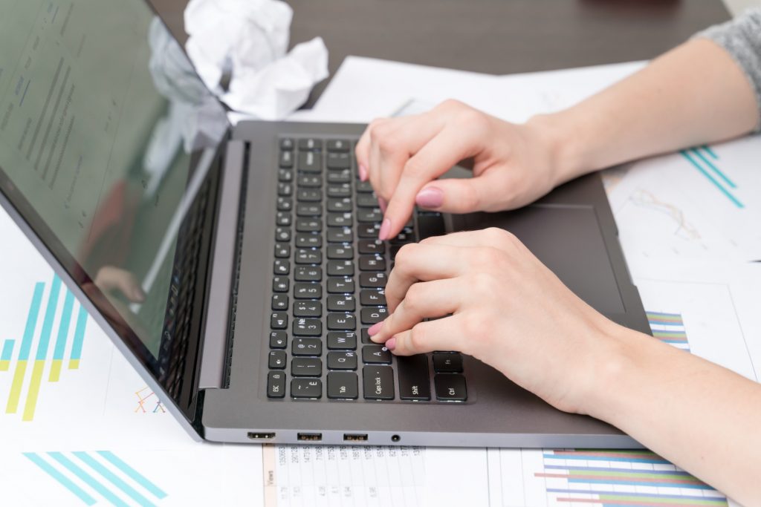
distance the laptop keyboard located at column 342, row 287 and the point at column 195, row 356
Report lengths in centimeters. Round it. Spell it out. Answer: Ten centimetres.
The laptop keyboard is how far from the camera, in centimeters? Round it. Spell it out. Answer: Sixty-seven centimetres.
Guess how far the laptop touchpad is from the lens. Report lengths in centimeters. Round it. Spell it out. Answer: Seventy-one centimetres.
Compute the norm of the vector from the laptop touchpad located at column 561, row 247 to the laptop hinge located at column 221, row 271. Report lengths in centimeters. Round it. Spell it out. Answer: Twenty-one centimetres.
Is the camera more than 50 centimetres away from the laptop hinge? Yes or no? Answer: Yes.
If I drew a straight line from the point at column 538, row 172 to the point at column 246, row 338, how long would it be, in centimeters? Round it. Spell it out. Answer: Twenty-two centimetres.
